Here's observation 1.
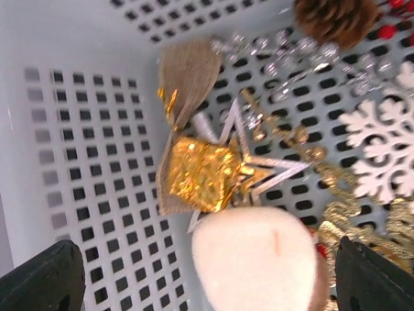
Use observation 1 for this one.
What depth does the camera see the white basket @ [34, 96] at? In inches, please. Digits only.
6.9
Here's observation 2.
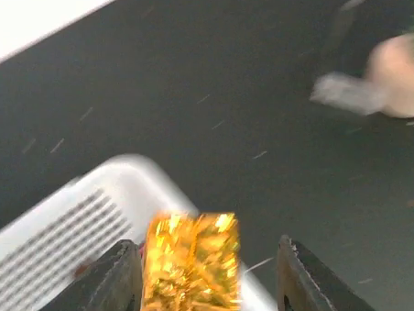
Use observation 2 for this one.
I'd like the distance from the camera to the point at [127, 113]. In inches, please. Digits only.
19.6
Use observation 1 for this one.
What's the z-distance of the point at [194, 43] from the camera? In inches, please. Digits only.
8.8
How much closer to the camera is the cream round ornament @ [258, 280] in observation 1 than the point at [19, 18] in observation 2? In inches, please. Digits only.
13.4
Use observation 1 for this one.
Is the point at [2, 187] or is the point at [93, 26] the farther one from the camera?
point at [93, 26]
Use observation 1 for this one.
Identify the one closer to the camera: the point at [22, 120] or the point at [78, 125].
point at [22, 120]
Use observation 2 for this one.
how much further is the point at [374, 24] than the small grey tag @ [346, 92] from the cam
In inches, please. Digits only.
3.1
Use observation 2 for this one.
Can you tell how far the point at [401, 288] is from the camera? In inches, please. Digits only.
14.3
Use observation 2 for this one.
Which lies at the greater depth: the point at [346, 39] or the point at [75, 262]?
point at [346, 39]
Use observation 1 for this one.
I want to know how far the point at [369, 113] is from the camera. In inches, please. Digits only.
7.8
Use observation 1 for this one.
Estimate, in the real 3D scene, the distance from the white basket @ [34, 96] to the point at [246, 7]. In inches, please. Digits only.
5.1
